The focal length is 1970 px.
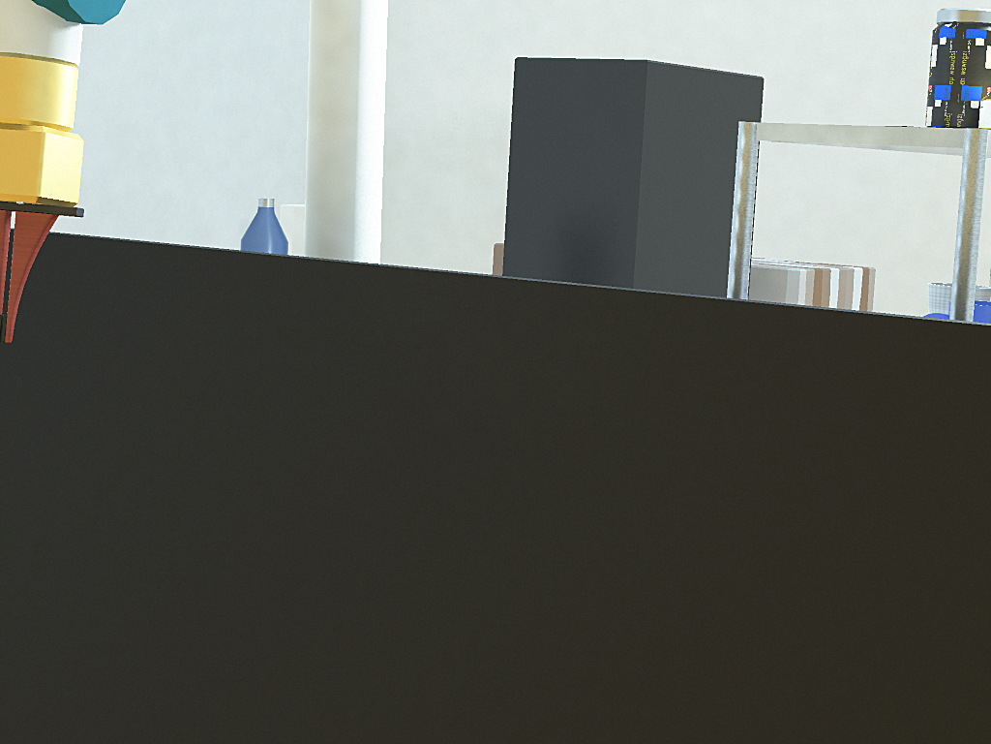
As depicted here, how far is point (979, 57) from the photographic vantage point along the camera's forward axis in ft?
6.106

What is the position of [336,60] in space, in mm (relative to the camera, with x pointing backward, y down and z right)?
(-1724, -272, -139)

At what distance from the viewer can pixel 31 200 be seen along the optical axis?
1.301 m

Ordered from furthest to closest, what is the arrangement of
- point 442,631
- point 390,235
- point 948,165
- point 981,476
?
point 390,235 > point 948,165 > point 442,631 > point 981,476

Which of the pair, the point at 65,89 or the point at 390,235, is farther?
the point at 390,235

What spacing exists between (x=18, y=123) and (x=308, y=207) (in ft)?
1.582

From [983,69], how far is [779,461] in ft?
2.288

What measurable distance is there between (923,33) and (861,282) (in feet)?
3.374

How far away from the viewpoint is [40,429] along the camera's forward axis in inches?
68.48

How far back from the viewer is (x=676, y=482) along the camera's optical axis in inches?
53.85

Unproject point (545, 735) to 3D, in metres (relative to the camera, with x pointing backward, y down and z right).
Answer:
(-1.443, 0.266, 0.036)

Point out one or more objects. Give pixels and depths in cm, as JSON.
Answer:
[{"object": "jar", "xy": [959, 68], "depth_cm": 186.5}]

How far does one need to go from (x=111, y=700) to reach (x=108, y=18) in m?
0.646

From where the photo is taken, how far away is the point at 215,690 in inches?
64.30

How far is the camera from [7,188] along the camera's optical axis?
1.304 meters

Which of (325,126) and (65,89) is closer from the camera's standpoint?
(65,89)

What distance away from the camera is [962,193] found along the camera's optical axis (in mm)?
1706

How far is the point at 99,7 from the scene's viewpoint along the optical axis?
4.326 ft
